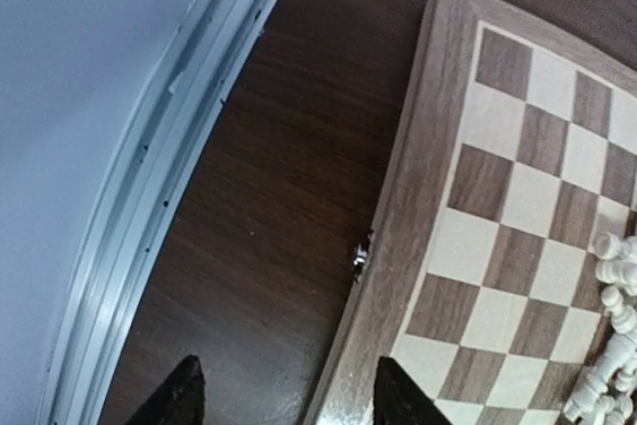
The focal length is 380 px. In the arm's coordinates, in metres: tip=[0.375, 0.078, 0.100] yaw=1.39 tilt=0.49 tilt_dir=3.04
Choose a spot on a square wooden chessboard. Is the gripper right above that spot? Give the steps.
Square wooden chessboard: at (513, 167)
Spot straight below the gripper: (298, 295)
Error right in the image ≈ 0.104 m
Error up in the image ≈ 0.063 m
Image right, in the arm's axes = (cos(yaw), sin(yaw)) = (cos(1.39), sin(1.39)) = (0.180, 0.984)
Image up, in the arm's axes = (-sin(yaw), cos(yaw)) = (-0.984, 0.180)
Move = error right × image right + error up × image up = 0.104 × (0.180, 0.984) + 0.063 × (-0.984, 0.180) = (-0.043, 0.114) m
Goal = tip + move = (0.375, 0.078) + (-0.043, 0.114) = (0.332, 0.192) m
Distance to move = √((-0.043)² + 0.114²) = 0.122 m
Lined up (within 0.02 m)? 0.122 ≥ 0.02, so no
